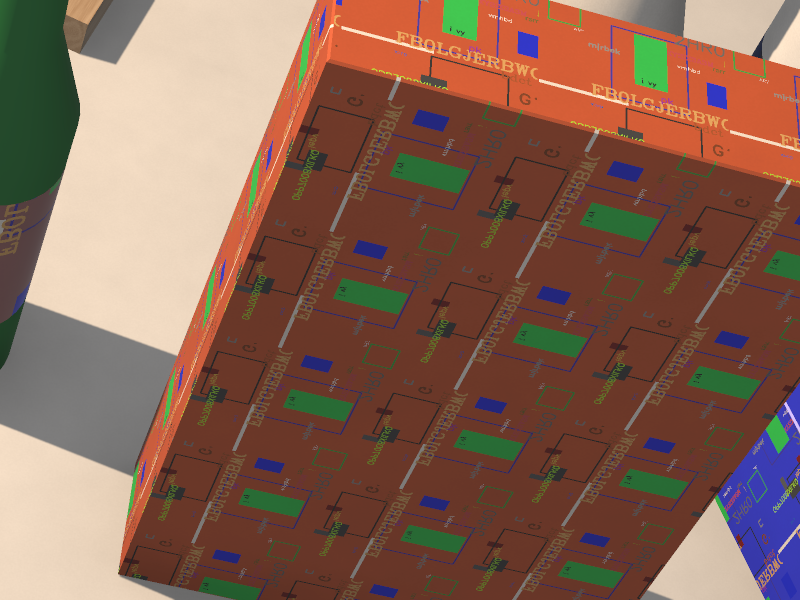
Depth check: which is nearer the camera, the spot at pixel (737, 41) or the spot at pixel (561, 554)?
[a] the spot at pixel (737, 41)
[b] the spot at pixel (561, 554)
[b]
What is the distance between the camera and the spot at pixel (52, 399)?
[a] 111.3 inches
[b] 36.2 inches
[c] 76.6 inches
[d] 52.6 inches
[b]
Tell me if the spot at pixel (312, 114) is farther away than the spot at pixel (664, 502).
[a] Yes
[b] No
[b]
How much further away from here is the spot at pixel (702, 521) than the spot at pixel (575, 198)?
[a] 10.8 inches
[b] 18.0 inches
[a]
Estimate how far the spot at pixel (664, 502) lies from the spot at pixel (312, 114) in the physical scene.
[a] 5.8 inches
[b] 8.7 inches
[b]
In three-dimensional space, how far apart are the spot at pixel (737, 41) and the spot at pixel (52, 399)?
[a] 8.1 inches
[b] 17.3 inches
[b]
